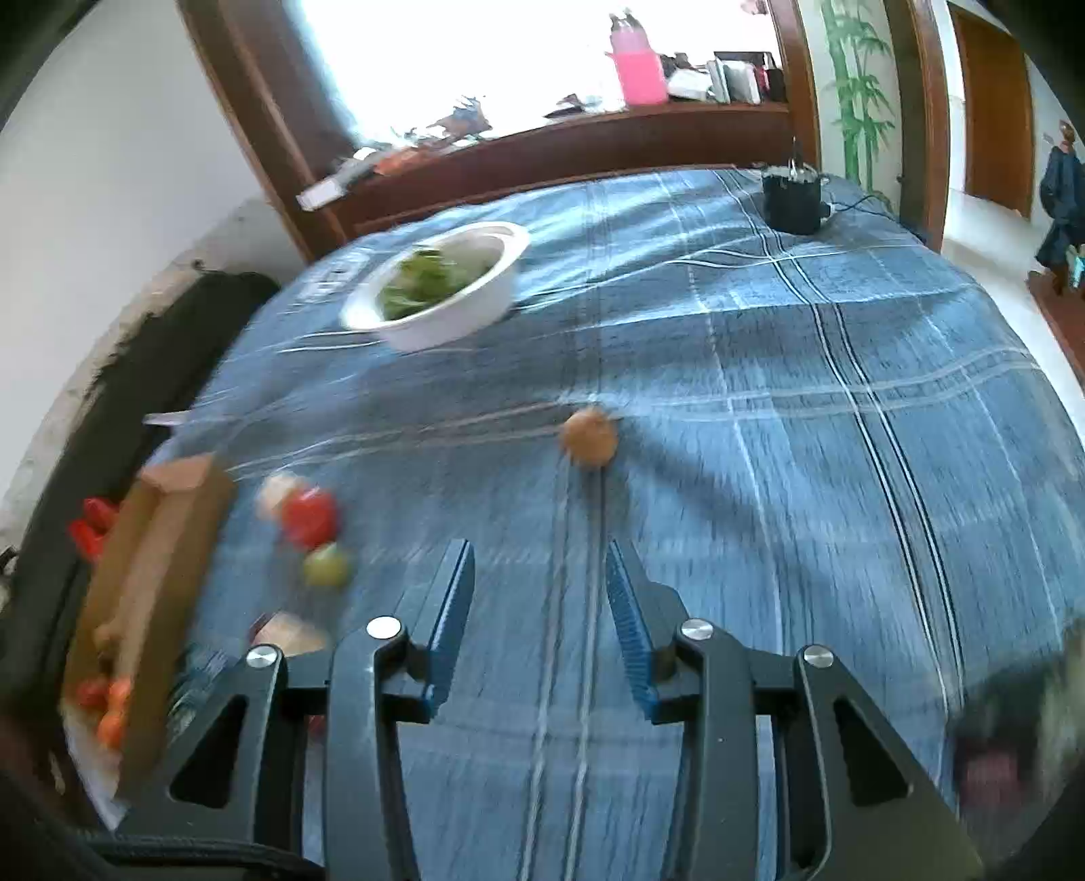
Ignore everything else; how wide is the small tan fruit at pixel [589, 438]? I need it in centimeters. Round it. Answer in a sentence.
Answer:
The physical width of the small tan fruit at pixel [589, 438] comes out to 3 cm.
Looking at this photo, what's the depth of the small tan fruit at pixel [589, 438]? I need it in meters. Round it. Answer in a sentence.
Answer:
Measured from the camera, the small tan fruit at pixel [589, 438] is 0.18 m away.
